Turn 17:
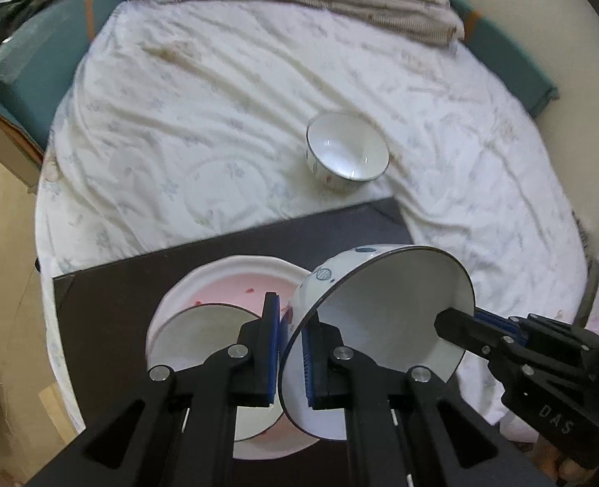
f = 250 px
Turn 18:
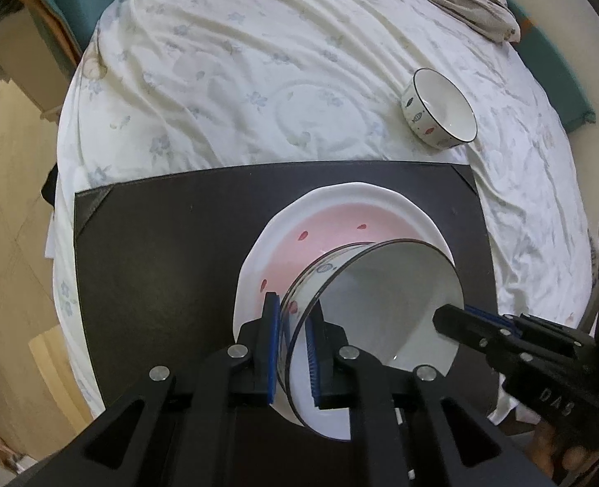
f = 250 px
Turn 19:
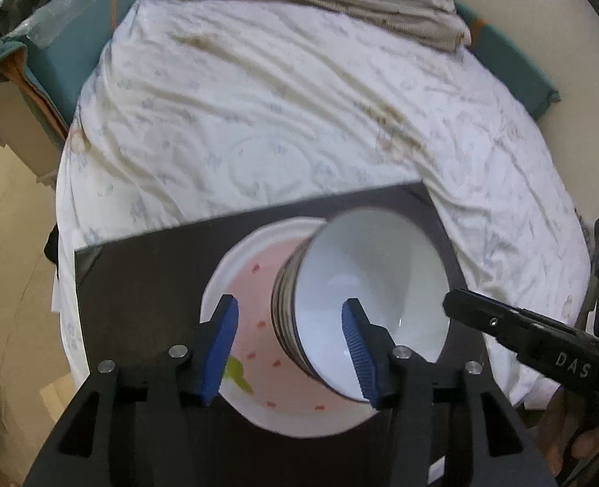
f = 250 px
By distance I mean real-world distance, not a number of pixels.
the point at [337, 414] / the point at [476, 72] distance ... 1111mm
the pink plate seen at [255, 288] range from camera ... 229mm
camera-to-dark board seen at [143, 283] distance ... 227mm
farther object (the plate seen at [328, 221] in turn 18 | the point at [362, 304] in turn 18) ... the plate seen at [328, 221] in turn 18
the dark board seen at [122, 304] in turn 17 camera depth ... 231mm
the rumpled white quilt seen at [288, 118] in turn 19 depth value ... 344mm
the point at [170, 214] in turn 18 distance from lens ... 196mm
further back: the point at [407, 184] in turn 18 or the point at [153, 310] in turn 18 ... the point at [407, 184] in turn 18
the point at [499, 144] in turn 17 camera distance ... 456mm
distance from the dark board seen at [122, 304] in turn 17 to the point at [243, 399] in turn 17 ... 246mm
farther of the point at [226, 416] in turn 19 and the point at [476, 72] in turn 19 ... the point at [476, 72] in turn 19
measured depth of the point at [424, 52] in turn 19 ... 559mm
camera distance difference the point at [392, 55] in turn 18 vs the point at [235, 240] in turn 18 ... 90mm
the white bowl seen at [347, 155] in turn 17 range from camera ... 347mm
